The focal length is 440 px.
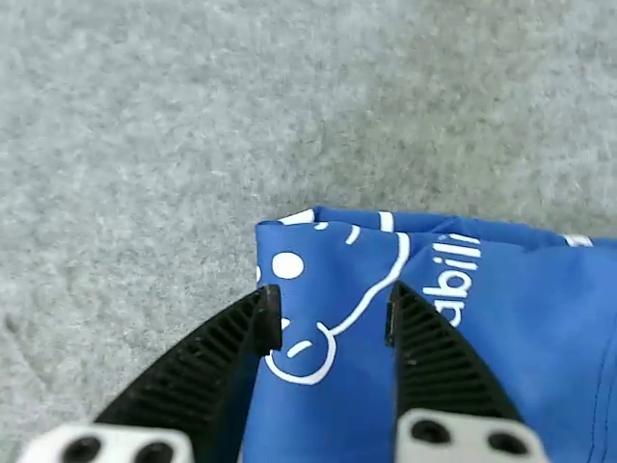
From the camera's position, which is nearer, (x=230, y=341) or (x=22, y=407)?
(x=230, y=341)

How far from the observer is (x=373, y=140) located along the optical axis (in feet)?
0.665

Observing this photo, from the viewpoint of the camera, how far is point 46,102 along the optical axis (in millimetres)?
183

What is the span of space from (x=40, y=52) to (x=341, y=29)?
129 millimetres

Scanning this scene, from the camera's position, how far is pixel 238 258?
0.644ft

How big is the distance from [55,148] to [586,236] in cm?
24.5

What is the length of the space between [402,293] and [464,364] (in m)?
0.032

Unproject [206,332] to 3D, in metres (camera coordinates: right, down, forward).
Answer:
(-0.022, 0.025, 0.105)

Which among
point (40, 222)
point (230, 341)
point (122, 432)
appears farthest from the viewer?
point (40, 222)

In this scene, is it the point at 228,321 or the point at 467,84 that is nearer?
the point at 228,321

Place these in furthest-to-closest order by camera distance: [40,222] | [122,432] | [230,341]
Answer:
[40,222] → [230,341] → [122,432]

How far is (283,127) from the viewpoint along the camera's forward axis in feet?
0.644

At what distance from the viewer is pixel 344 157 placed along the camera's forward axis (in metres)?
0.201

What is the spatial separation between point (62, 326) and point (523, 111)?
225 mm

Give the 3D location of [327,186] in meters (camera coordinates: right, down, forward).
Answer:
(0.014, -0.018, 0.201)

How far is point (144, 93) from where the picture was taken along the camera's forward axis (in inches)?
7.39

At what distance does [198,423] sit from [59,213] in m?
0.140

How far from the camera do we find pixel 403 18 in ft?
0.649

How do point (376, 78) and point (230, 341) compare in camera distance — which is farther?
point (376, 78)

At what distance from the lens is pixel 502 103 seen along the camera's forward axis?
201mm

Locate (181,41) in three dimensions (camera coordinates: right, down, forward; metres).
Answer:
(-0.050, -0.079, 0.189)

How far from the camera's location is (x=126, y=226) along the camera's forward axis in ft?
0.622

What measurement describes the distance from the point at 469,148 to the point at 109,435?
18.5 centimetres
